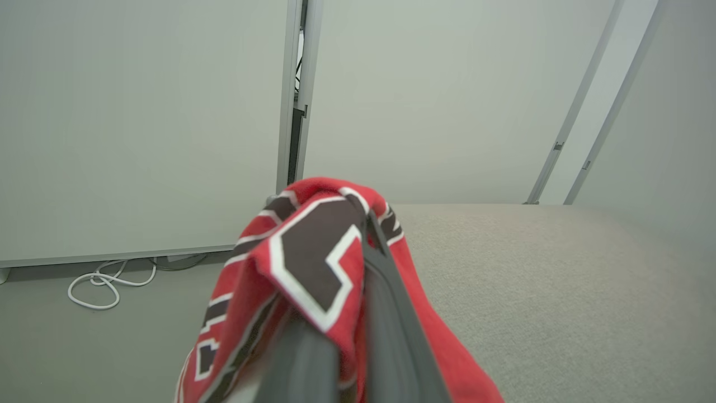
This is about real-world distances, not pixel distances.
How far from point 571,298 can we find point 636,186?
88.0 cm

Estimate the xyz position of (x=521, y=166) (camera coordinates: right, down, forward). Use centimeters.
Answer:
(70.7, -14.2, 114.3)

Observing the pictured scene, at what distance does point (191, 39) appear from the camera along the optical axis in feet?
1.850

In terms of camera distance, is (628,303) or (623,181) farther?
(623,181)

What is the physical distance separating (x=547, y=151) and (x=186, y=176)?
1363mm

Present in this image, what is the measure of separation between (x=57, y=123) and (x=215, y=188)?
1.103ft

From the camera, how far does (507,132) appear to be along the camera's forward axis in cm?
102.3

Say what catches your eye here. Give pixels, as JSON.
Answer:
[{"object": "garment", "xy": [302, 257]}]

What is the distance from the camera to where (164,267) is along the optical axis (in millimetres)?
787

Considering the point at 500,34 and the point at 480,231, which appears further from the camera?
the point at 500,34

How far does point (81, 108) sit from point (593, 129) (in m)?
1.582

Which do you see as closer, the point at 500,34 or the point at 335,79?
the point at 335,79

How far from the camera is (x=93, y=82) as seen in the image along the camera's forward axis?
20.99 inches

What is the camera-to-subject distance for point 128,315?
0.636 m

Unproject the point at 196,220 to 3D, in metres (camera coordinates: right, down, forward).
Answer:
(-0.430, 0.057, 0.743)

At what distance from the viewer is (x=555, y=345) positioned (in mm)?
283

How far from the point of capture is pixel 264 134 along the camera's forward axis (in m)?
0.709

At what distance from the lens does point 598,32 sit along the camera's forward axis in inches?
37.78
